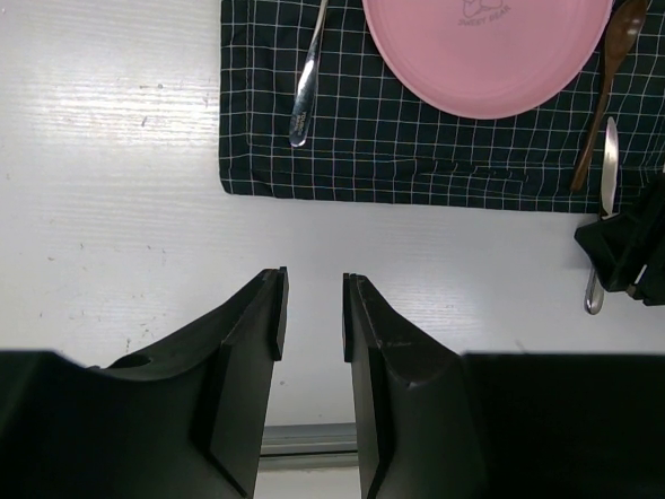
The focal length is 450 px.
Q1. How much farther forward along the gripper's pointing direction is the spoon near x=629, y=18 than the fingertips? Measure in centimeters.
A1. 28.1

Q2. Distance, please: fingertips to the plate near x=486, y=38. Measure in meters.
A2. 0.293

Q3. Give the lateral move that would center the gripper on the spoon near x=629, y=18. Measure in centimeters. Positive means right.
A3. 24.8

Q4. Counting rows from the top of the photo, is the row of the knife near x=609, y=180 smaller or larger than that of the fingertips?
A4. smaller

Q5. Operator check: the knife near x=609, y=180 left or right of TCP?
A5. right

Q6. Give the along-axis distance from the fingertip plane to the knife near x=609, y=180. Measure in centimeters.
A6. 21.0

